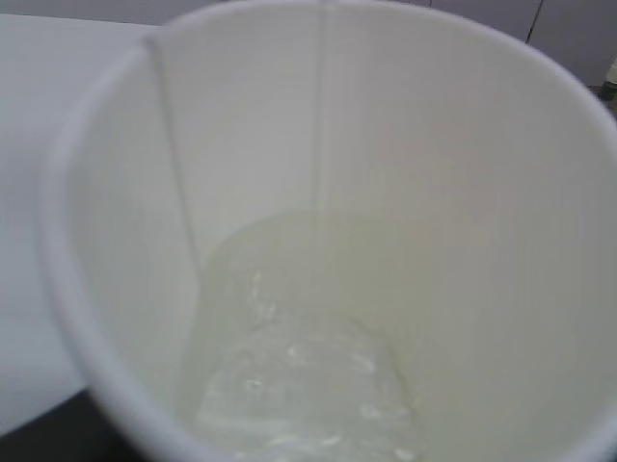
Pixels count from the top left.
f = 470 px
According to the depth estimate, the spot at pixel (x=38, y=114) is 34.0 cm from the camera.
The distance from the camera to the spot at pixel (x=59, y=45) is 41.8 cm.
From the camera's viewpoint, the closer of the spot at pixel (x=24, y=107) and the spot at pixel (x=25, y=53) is the spot at pixel (x=24, y=107).
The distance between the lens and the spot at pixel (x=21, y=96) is 35.4 cm.
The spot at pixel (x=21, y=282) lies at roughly 23.6 cm from the camera.
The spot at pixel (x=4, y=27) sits 43.6 cm from the camera.
